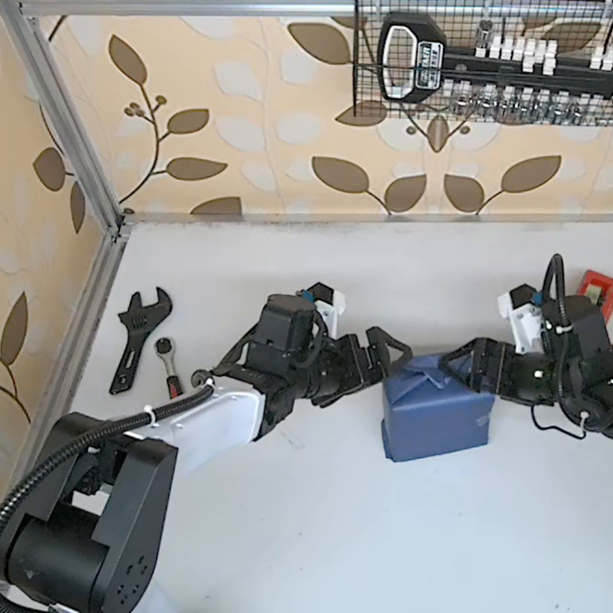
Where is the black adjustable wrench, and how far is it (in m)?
(140, 317), 1.080 m
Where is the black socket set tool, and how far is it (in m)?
(496, 78), 0.869 m
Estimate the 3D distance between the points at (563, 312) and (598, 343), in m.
0.055
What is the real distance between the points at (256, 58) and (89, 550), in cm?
75.8
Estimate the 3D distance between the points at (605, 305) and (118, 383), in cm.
74.4
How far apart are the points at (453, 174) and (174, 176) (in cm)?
49.2
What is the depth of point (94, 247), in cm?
124.9
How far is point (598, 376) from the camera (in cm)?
74.5
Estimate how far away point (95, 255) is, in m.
1.245
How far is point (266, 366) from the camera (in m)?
0.742
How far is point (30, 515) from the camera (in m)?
0.476
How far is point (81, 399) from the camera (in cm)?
100.7
